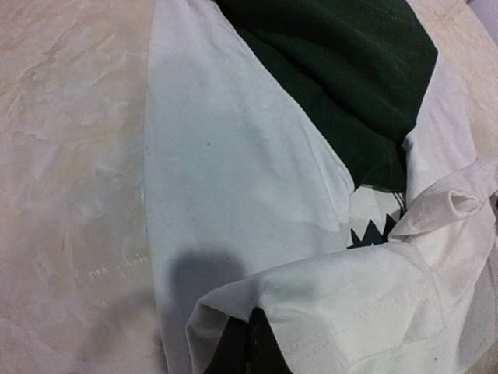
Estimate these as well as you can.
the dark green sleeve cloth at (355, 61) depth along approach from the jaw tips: 12cm
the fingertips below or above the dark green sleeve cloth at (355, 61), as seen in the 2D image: Below
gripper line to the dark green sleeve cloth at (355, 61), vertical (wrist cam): Up by 10cm
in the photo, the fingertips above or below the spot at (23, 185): Below
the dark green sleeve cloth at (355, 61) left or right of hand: Right
